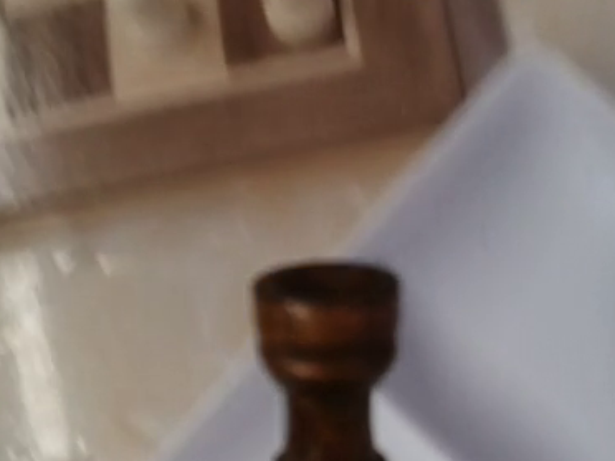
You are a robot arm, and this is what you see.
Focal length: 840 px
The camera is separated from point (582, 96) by 0.214m.
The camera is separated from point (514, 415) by 0.203m.
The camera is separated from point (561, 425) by 0.201m.
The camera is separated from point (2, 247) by 0.234m.
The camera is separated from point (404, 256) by 0.214m.
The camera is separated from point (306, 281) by 0.078m.
